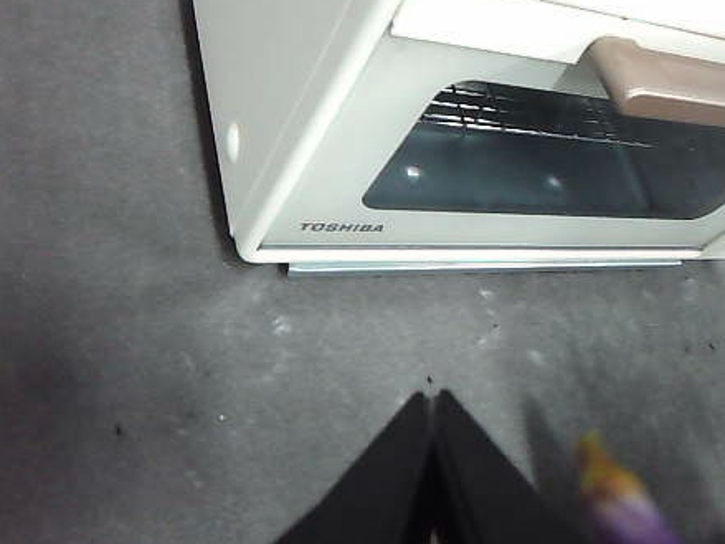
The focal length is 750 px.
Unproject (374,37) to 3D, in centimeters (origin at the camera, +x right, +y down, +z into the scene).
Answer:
(0.3, -7.2, 22.6)

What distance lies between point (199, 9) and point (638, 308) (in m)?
0.318

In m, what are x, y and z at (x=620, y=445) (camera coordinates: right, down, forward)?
(0.143, 0.097, 0.412)

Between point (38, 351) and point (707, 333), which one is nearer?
point (38, 351)

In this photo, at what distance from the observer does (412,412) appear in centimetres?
11.2

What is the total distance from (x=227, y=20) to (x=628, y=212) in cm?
23.2

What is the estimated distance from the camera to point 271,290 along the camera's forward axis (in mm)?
375

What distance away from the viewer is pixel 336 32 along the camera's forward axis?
23.7cm

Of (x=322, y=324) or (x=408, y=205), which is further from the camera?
(x=322, y=324)

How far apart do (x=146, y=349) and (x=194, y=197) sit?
8.6cm

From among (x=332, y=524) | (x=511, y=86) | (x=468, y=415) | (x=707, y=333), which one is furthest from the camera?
(x=707, y=333)

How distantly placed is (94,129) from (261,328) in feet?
0.424

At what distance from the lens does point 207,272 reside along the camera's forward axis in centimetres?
36.7

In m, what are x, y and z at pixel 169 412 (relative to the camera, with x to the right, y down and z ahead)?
(-0.080, 0.058, 0.327)

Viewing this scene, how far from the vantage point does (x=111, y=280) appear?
34.6 centimetres

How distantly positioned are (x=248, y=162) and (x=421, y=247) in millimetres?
103

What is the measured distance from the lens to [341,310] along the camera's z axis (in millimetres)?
385

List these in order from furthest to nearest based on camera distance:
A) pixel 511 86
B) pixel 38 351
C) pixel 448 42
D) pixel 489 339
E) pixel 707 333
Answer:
pixel 707 333 → pixel 489 339 → pixel 38 351 → pixel 511 86 → pixel 448 42

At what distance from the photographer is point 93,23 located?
0.414 metres

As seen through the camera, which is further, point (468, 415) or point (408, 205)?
point (408, 205)

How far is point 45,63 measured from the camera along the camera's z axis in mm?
390

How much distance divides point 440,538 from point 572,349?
1.132ft

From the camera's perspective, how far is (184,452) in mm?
322
